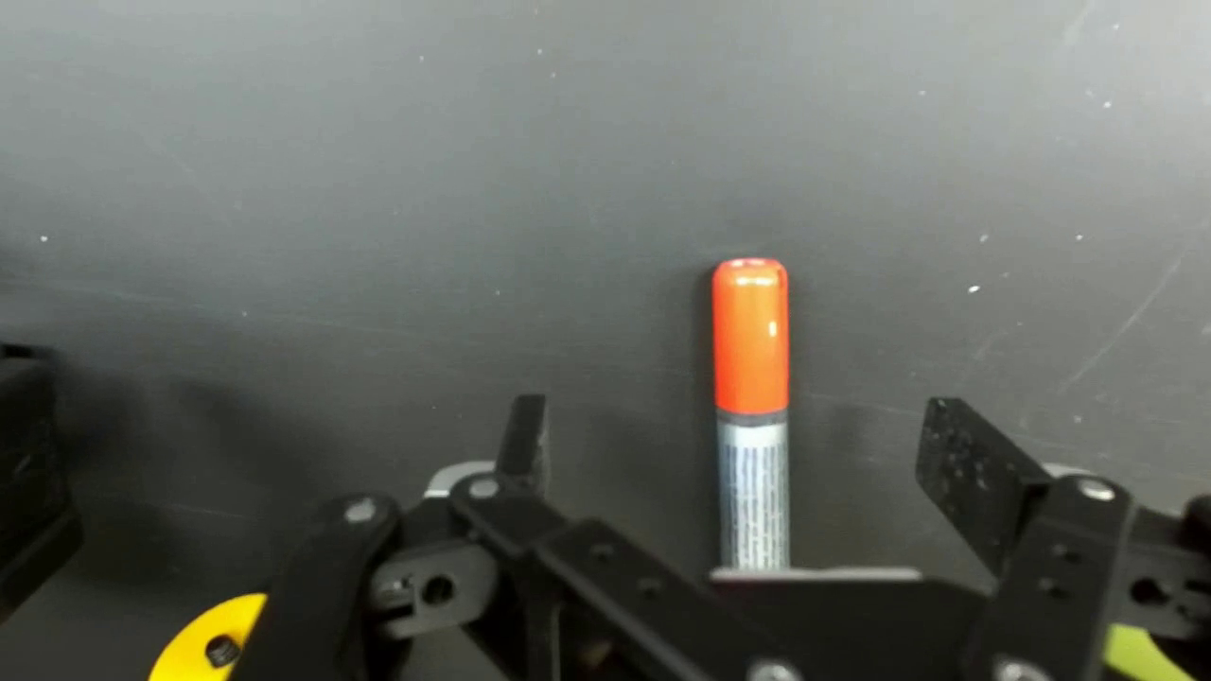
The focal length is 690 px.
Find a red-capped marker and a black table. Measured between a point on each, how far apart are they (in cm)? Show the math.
Red-capped marker: pixel (751, 417), depth ≈ 17.0 cm
Black table: pixel (378, 188), depth ≈ 17.4 cm
Difference across the image ≈ 10.9 cm
Depth difference = 17.4 − 17.0 = 0.4 cm
Straight-line distance = √(difference across the image² + depth difference²) = √(10.9² + 0.4²) = 10.9 cm
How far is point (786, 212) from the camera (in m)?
0.18
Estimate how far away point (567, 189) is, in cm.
17.4
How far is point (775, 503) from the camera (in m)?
0.18
